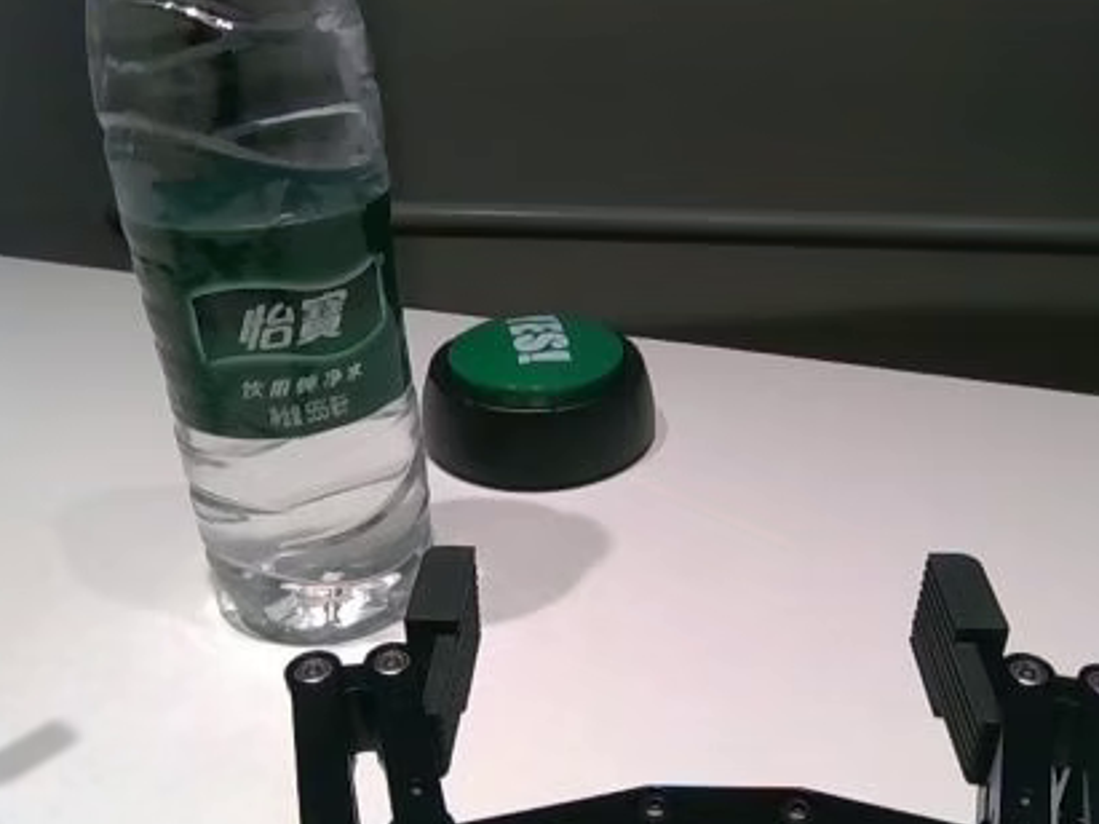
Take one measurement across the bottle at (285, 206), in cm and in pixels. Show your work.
Physical size ≈ 5.7 cm
Edge pixels: (129, 239), (388, 185)
Size in pixels = √((388 - 129)² + (239 - 185)²) = 265 px
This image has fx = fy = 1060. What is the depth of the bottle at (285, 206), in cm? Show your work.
Depth = focal length × physical size / size in pixels = 1060 × 5.7 / 265 = 22.8 cm
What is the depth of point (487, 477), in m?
0.36
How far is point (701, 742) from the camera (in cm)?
25.6
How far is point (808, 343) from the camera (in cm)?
94.4
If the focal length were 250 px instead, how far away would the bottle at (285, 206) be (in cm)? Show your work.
Depth = focal length × physical size / size in pixels = 250 × 5.7 / 265 = 5.4 cm
